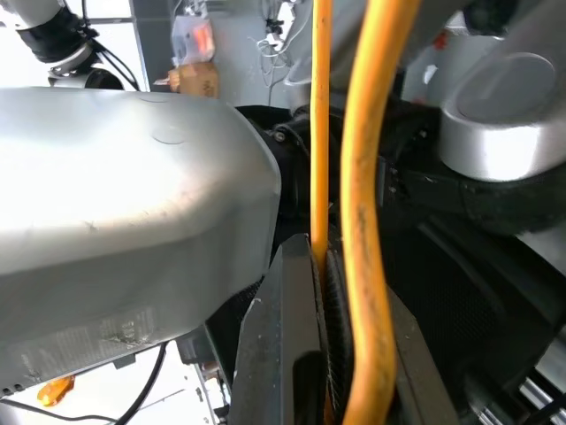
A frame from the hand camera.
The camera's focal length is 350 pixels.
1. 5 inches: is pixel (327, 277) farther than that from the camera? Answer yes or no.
no
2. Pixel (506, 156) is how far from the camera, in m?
~0.197 metres
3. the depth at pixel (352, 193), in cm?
~6.0 centimetres
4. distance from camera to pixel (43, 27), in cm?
~34.7 centimetres
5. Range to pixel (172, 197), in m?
~0.149 metres
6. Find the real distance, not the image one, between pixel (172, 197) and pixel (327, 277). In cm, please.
~9.3 centimetres
